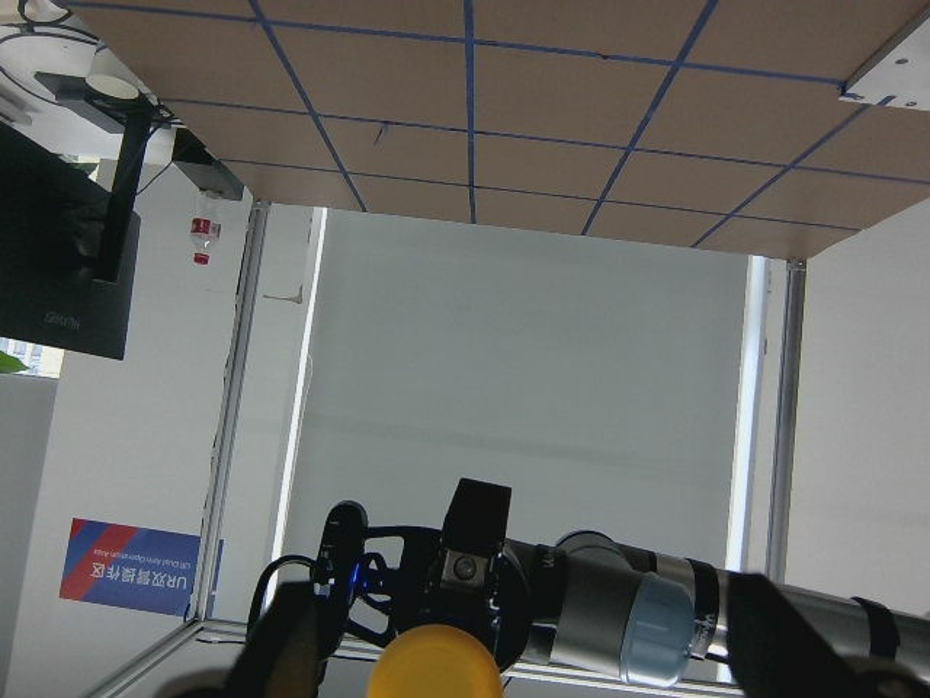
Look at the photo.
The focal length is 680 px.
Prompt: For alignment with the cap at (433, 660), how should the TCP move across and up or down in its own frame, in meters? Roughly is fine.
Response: 0.03 meters left / 0.11 meters down.

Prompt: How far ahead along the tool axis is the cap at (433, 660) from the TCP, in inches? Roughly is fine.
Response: 6 inches.

